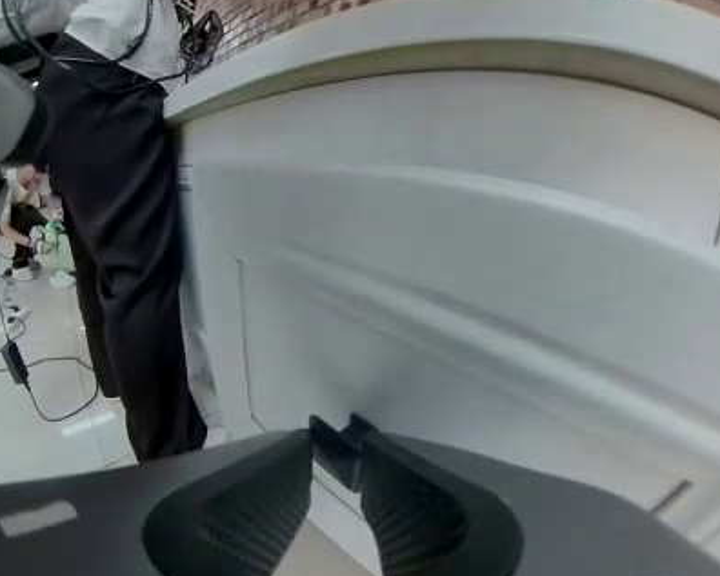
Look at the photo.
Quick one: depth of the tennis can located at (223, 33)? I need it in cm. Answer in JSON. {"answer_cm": null}
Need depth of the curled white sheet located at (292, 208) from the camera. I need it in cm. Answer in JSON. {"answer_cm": null}
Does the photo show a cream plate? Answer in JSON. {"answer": false}
Looking at this photo, what's the depth of the surface at (479, 249)? I need it in cm. Answer in JSON. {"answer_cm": 20.8}
Give the depth of the panel located at (539, 338) relative to the camera. I need it in cm. Answer in JSON. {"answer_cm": 19.7}
